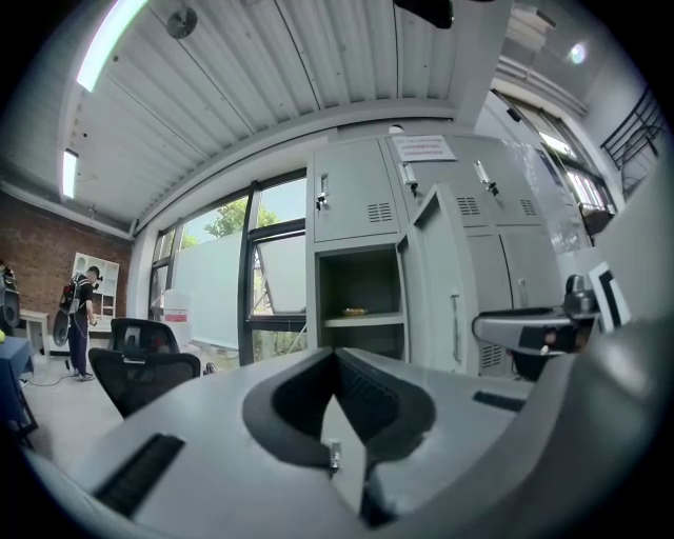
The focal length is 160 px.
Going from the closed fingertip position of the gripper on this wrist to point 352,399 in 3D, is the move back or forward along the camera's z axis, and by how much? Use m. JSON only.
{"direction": "back", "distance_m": 0.031}

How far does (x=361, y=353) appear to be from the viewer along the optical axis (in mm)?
97

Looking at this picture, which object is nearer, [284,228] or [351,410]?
[351,410]

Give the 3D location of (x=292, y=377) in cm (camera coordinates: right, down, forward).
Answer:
(-2.0, 5.0, 6.5)

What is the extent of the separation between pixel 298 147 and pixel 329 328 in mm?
1552

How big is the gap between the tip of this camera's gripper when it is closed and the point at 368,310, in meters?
0.537

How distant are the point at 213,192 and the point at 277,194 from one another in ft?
2.995

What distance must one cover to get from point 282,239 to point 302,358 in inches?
59.58

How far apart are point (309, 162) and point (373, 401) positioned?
0.713 m

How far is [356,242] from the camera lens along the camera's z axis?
18.10 inches

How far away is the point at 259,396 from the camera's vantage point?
0.049m

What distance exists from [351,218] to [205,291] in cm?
197.0

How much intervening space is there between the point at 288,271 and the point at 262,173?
1.115 metres

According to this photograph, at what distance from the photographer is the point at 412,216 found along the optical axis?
43.2 centimetres

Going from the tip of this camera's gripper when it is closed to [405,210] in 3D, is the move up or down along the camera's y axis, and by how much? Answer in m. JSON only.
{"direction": "up", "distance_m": 0.235}

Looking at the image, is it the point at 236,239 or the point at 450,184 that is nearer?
the point at 450,184

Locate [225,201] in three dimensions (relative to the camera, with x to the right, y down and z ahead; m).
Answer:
(-1.400, -0.881, 1.709)

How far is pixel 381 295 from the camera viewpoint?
61.8 cm

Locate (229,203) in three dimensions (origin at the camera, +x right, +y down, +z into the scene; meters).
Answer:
(-1.362, -0.855, 1.731)

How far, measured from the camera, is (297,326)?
118.3 cm

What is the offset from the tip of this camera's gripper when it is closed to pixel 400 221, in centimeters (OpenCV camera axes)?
(18.4, -19.7, 32.8)

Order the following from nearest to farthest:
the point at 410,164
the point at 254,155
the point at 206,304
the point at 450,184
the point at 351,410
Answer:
the point at 351,410 < the point at 450,184 < the point at 410,164 < the point at 254,155 < the point at 206,304

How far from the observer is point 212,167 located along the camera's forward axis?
1.338m

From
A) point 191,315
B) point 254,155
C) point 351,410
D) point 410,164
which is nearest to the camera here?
point 351,410

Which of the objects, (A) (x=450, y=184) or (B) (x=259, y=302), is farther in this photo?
(B) (x=259, y=302)

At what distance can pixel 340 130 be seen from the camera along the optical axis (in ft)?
3.810

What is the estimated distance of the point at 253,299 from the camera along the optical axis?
1385 millimetres
